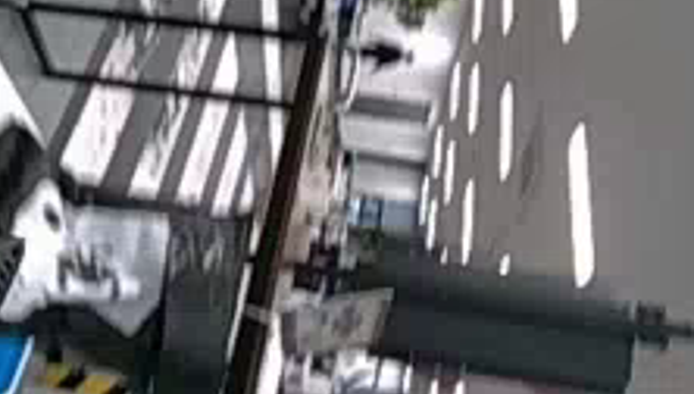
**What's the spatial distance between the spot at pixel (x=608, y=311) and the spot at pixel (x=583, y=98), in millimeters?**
That's roughly 3972 mm.

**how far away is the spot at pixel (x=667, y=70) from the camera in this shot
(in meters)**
Depth: 4.178 m.

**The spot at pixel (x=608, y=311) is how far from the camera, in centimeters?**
Close to 187.5 cm.

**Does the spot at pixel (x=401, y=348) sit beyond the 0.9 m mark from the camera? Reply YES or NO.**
YES

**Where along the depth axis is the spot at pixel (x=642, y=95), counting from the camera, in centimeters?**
Around 448.3 cm.

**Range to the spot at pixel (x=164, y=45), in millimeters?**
About 3341 mm from the camera.

